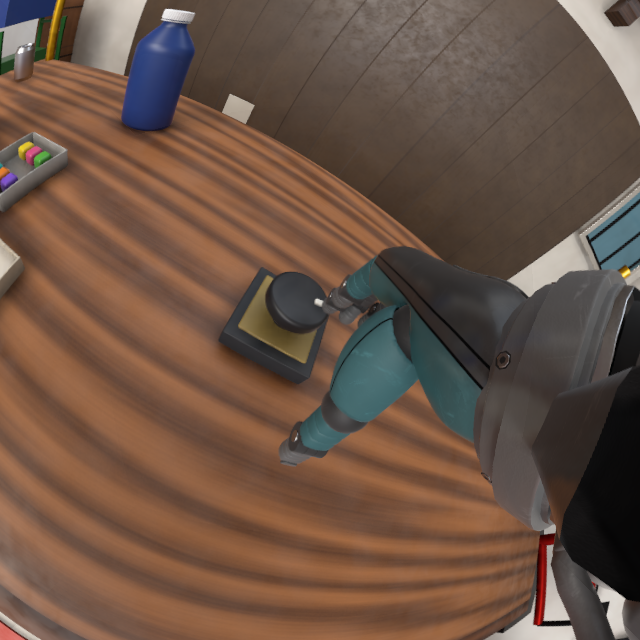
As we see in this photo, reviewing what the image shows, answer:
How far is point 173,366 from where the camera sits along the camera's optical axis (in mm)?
213

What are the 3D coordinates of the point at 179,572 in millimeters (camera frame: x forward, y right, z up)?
(127, -110, -198)

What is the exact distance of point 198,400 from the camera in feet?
0.69

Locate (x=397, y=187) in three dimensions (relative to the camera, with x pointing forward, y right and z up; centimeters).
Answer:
(138.6, 44.1, 75.4)

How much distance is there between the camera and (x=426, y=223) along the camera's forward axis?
1.50 metres

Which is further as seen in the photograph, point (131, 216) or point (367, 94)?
point (367, 94)

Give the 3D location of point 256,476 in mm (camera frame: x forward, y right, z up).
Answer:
(205, -55, -135)

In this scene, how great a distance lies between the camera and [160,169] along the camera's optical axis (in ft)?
1.00

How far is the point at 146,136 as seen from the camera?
32.0cm

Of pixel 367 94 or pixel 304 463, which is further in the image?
pixel 367 94

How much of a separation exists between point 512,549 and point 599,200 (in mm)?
1884

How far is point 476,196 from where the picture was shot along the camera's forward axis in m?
1.27

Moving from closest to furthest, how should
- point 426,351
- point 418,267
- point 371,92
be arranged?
1. point 426,351
2. point 418,267
3. point 371,92

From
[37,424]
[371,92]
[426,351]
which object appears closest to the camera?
[426,351]

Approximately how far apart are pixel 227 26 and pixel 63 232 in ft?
5.29

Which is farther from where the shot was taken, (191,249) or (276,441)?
(191,249)

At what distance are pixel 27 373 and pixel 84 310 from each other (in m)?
0.08

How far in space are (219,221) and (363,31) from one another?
1360mm

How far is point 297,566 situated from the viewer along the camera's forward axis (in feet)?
0.57

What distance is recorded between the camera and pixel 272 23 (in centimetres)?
77.4

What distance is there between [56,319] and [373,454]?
35.0 centimetres

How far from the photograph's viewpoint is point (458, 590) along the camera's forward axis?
218 mm

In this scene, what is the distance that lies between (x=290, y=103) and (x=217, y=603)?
5.672ft
